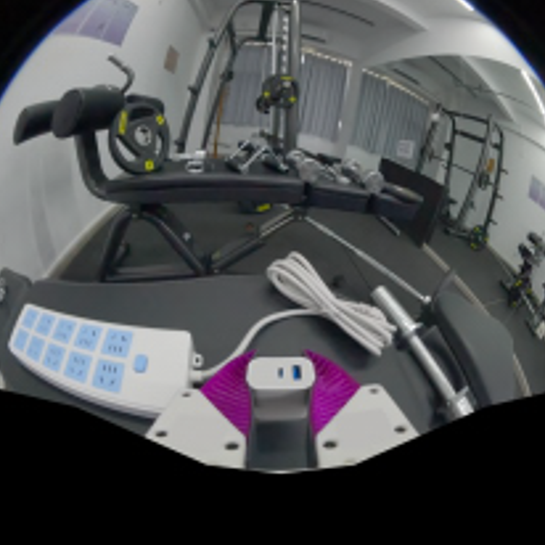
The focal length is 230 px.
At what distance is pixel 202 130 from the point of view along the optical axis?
3.257 meters

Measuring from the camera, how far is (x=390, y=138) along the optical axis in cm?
369.4

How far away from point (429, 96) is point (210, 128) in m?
4.411

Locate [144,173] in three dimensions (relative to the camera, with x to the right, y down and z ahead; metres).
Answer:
(-0.398, -0.299, 0.583)

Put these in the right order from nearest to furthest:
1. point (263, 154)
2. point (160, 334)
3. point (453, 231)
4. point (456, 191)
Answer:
point (160, 334) < point (263, 154) < point (453, 231) < point (456, 191)

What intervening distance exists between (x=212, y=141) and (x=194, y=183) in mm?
3829

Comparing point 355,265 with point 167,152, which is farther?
point 355,265

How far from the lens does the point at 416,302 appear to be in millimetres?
1260

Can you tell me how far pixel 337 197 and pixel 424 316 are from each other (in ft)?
1.472

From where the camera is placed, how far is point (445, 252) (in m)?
2.020

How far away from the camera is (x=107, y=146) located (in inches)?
46.20

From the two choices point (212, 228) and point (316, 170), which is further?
point (212, 228)

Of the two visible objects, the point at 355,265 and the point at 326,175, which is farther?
the point at 355,265

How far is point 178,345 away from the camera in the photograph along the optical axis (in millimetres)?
216

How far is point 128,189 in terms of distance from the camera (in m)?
0.550

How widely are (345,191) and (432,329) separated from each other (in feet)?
1.625

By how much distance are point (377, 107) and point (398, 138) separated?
0.832 meters

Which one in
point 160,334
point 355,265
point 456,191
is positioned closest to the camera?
point 160,334

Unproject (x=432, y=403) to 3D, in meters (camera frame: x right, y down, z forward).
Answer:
(0.262, 0.223, 0.264)

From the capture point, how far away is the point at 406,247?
1.917m

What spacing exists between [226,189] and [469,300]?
77.24 inches

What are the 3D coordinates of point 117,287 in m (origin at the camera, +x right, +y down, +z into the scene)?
(-0.234, 0.024, 0.292)

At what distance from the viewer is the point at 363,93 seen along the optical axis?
315.1 centimetres
